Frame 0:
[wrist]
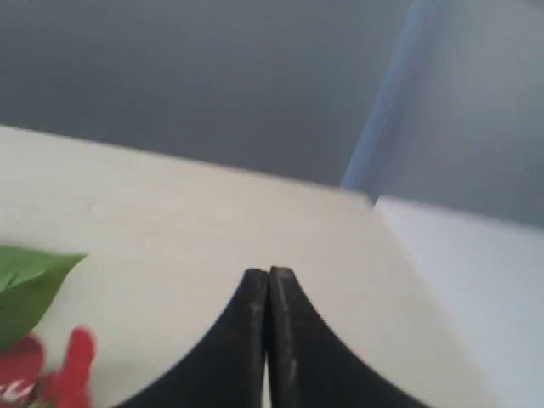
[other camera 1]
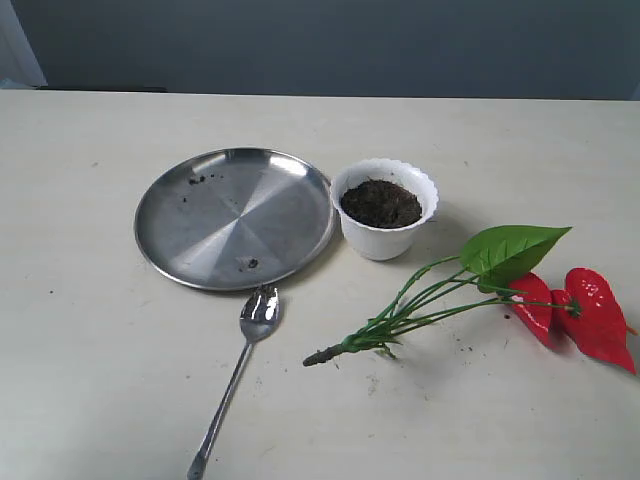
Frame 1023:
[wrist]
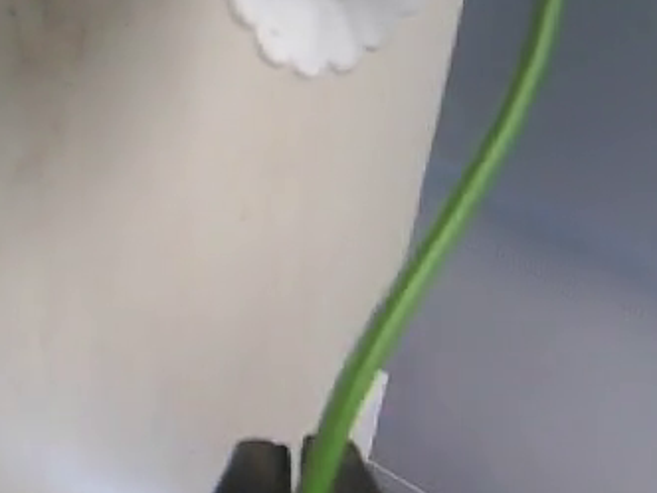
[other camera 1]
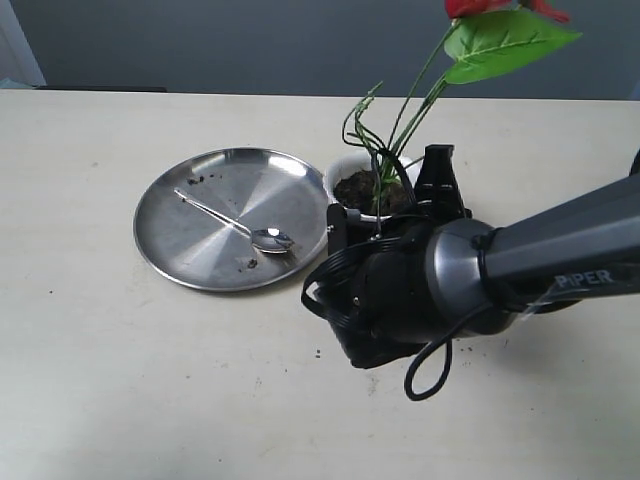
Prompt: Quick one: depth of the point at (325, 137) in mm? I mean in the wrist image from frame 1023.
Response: 440 mm from the camera.

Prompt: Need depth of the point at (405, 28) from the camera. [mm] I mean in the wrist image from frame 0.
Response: 970 mm.

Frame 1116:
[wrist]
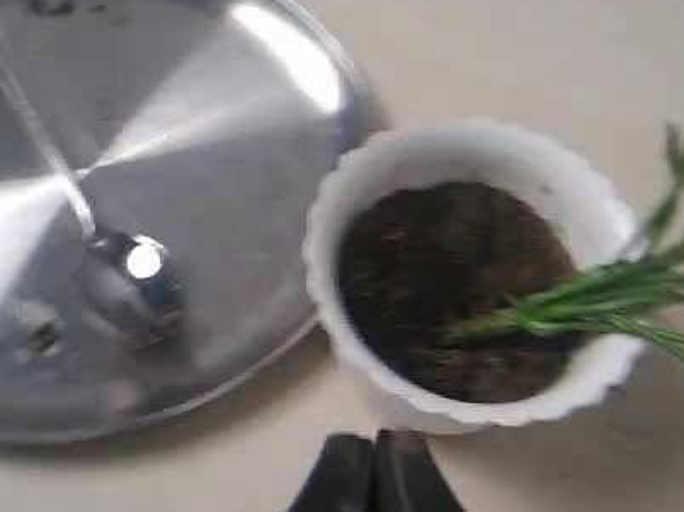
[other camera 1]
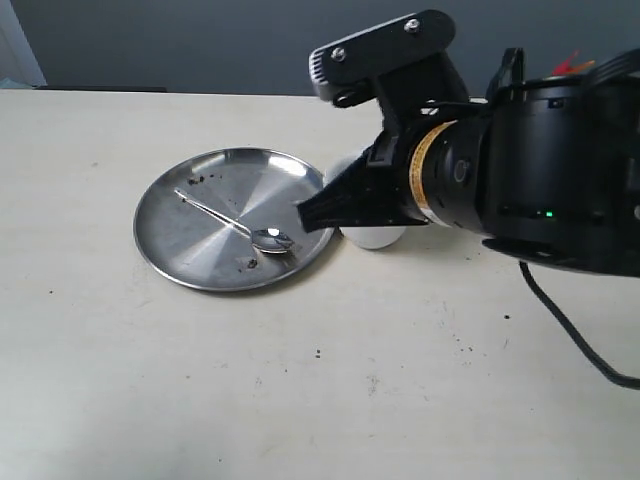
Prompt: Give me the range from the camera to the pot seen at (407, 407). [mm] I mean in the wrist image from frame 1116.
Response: Close to 285 mm.

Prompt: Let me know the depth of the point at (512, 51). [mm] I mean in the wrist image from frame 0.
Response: The camera is 1031 mm from the point at (512, 51).

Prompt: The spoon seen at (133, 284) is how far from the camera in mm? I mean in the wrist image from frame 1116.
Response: That's 356 mm.

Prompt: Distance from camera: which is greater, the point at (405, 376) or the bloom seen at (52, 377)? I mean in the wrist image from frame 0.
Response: The point at (405, 376) lies farther out.

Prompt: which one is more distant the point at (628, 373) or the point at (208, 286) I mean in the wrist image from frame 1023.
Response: The point at (628, 373) is farther.

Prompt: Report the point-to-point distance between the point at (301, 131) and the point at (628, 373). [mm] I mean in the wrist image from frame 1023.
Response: My estimate is 831 mm.

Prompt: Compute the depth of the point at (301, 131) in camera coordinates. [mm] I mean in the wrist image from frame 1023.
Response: Depth: 407 mm.

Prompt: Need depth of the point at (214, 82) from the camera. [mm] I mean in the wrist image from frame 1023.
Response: 315 mm, roughly.

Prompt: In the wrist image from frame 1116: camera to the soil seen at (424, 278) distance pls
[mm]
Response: It's 329 mm away.

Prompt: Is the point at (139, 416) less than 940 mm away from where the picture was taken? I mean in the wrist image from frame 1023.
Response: Yes

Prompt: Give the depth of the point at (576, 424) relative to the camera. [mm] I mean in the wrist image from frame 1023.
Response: It's roughly 1233 mm from the lens.

